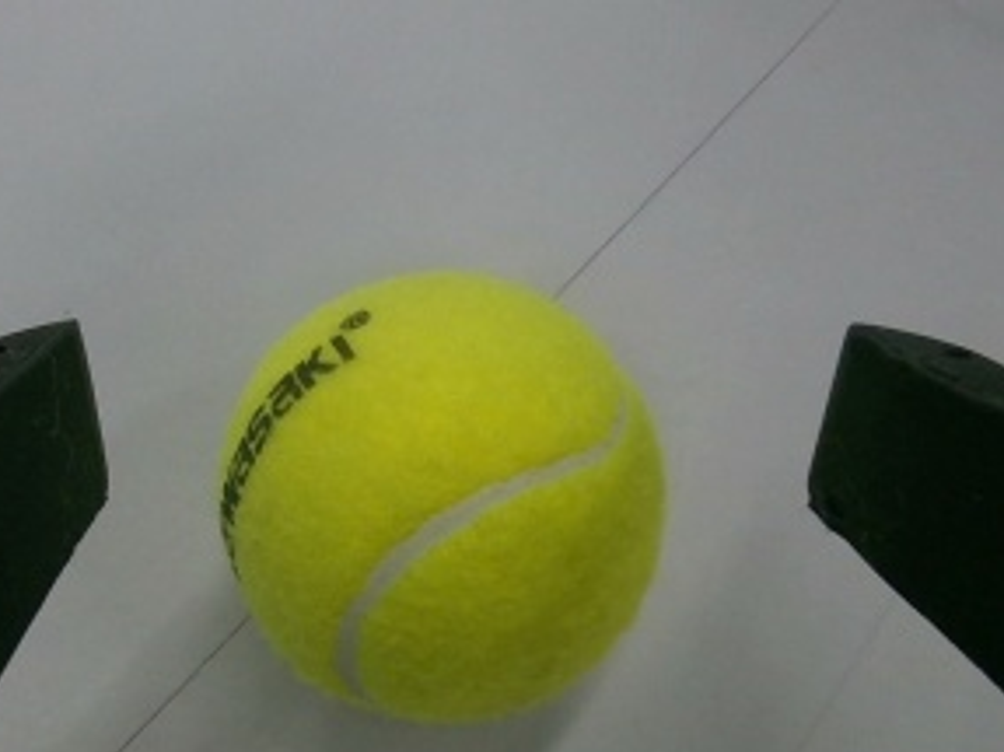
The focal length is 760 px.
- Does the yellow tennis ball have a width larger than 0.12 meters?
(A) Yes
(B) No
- (B) No
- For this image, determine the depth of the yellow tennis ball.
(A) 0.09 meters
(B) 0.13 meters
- (A) 0.09 meters
